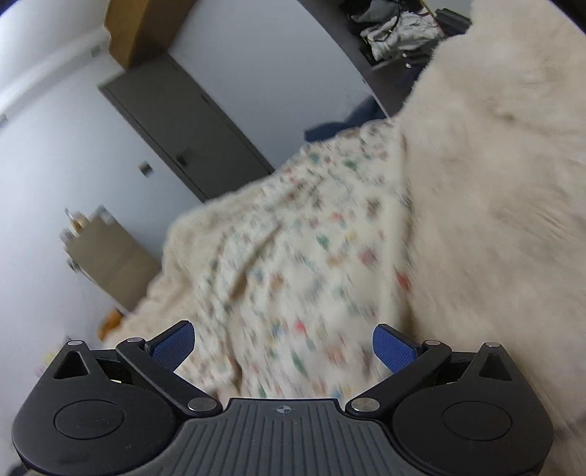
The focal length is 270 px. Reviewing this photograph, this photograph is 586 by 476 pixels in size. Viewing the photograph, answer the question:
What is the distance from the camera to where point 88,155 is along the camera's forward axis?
165.1cm

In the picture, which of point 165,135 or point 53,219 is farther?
point 165,135

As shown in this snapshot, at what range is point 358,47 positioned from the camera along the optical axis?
3.471ft

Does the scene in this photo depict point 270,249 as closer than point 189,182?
Yes

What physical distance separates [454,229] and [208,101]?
2700 millimetres

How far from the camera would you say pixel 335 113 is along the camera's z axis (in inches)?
71.78

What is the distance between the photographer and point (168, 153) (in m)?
2.046

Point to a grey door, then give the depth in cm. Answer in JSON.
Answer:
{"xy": [186, 128], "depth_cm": 212.7}

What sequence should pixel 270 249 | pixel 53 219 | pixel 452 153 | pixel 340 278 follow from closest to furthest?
1. pixel 452 153
2. pixel 340 278
3. pixel 270 249
4. pixel 53 219

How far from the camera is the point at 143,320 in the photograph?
0.950 meters

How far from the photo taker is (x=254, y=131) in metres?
2.368

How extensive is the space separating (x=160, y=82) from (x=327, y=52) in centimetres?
153.9

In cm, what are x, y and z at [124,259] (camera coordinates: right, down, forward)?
(-101.4, -0.6, 153.9)

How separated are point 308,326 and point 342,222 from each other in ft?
0.314

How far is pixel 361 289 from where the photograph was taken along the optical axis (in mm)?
191

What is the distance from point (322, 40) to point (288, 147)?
1.067 metres

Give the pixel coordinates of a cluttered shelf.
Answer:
(399, 26)

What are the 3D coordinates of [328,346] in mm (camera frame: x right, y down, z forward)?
(34, 66, 201)

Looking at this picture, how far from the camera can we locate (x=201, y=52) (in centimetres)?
184.9
